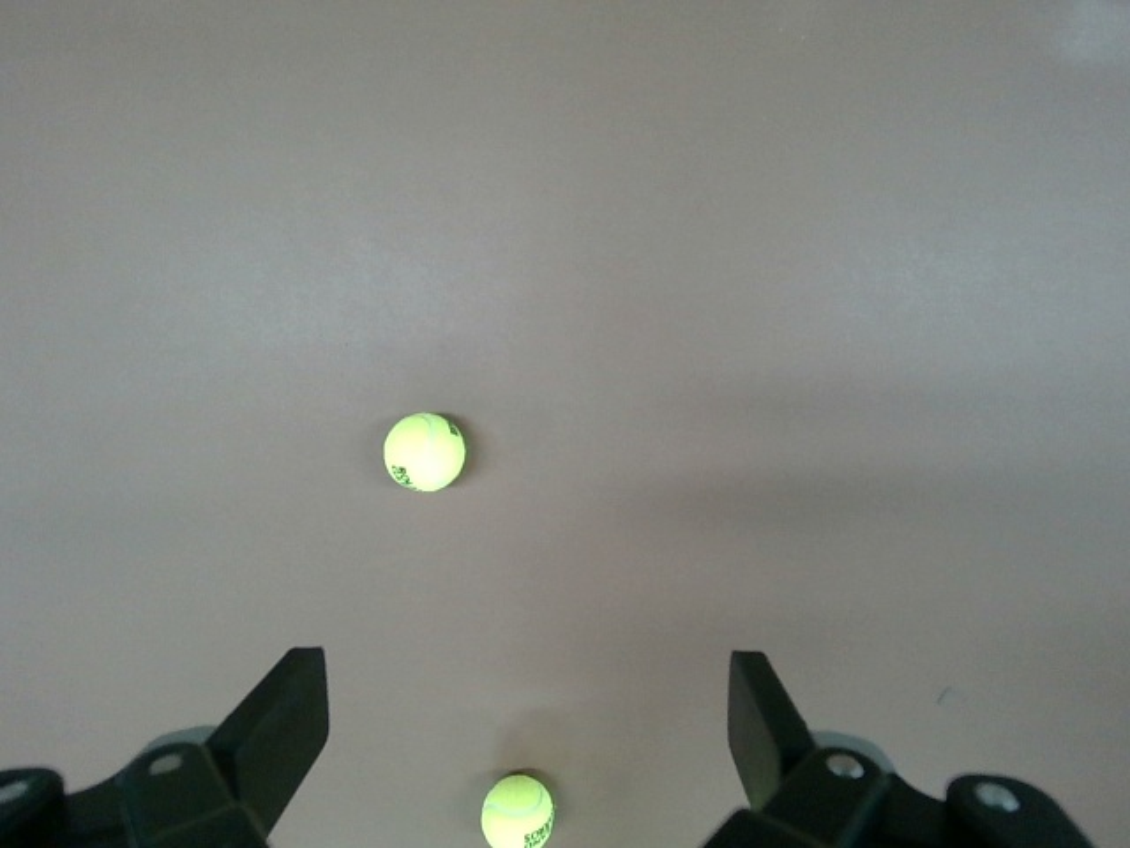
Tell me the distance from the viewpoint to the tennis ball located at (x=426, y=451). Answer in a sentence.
The camera is separated from the tennis ball located at (x=426, y=451) by 0.581 m.

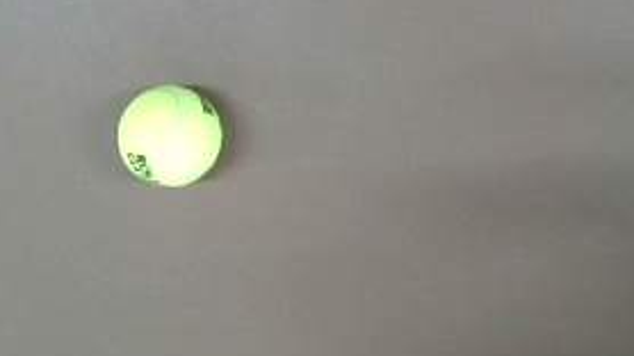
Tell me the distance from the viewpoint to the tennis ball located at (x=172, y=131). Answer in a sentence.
The camera is separated from the tennis ball located at (x=172, y=131) by 0.584 m.

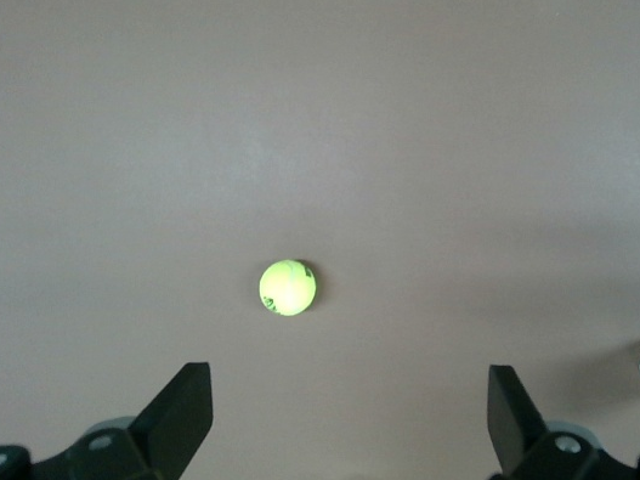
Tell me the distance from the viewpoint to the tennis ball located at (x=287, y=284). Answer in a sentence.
The camera is separated from the tennis ball located at (x=287, y=284) by 0.574 m.

